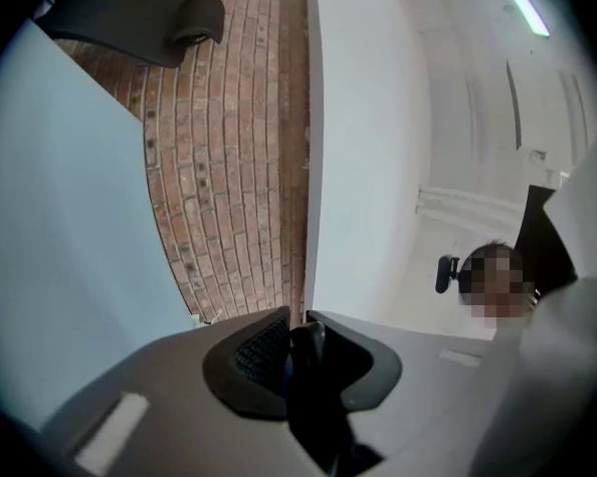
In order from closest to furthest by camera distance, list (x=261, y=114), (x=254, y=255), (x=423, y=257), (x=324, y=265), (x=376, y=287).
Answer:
(x=261, y=114) < (x=254, y=255) < (x=324, y=265) < (x=376, y=287) < (x=423, y=257)

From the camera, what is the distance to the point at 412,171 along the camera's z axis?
107.1 cm

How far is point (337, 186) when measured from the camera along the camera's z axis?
2.209 feet

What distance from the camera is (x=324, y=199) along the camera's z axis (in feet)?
2.168

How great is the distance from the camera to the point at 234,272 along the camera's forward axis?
0.703 meters

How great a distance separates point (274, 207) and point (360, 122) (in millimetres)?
610

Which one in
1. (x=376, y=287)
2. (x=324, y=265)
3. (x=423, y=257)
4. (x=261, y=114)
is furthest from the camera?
(x=423, y=257)

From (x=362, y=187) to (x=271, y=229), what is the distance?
1.748ft

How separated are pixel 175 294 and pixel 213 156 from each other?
58.8 centimetres

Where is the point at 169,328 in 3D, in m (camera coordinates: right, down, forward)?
(-0.428, 0.303, 0.371)

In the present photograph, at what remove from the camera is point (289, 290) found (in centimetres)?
95.1

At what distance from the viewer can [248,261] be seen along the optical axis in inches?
28.57

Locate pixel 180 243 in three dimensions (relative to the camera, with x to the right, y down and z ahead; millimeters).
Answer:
(-477, 21, 525)

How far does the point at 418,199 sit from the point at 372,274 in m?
0.948

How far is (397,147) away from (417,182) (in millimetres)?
573

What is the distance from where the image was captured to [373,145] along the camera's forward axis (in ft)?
2.351

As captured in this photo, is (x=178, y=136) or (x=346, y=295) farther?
(x=346, y=295)

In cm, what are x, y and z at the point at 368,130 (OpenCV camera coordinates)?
(37.0, -57.3, 66.2)

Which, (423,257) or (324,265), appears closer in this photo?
(324,265)

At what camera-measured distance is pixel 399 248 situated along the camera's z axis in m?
1.362

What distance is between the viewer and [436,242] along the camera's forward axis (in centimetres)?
137.1

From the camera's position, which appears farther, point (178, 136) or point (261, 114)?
point (261, 114)

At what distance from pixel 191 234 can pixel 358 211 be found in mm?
826
